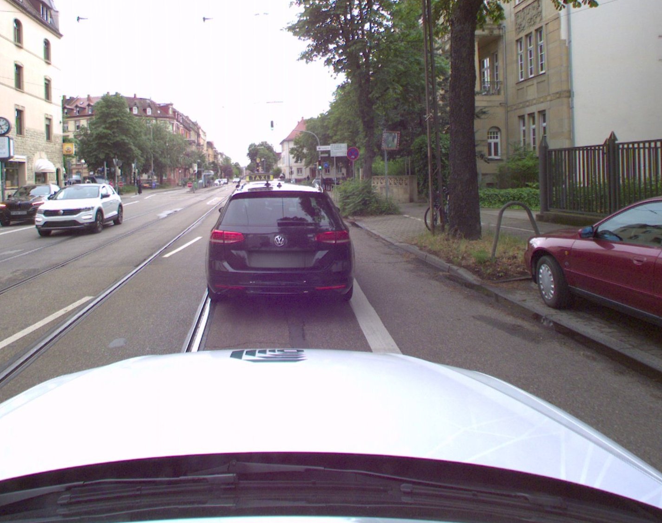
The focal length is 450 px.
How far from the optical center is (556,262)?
19.3 feet

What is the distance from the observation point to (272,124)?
122ft

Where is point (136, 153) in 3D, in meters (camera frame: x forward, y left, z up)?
(54.89, 25.74, 13.73)

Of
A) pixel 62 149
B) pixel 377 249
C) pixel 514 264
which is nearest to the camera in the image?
pixel 514 264

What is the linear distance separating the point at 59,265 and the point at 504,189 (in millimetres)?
18095

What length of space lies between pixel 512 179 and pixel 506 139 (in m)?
4.01

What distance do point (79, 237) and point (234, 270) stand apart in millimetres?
9166

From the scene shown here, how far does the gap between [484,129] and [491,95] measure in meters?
1.90

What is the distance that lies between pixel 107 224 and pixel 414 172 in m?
17.1

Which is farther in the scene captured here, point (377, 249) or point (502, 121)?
point (502, 121)

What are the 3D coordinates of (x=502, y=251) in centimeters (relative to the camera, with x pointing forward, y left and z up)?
(854, -290, 23)

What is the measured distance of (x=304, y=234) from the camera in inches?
191

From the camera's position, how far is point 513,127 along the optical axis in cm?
2545

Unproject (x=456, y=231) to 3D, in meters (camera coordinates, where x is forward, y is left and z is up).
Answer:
(9.78, -2.48, 0.67)

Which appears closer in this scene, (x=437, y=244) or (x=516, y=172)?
(x=437, y=244)

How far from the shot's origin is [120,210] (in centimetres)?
1517

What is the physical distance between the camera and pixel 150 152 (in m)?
64.0

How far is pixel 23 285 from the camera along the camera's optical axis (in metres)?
6.16

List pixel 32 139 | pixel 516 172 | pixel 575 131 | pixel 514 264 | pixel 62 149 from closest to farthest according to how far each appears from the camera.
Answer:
pixel 514 264
pixel 575 131
pixel 516 172
pixel 32 139
pixel 62 149

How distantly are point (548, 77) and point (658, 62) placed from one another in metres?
4.57

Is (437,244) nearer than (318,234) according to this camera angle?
No

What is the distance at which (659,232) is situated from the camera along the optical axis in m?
4.58

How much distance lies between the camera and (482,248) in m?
8.70
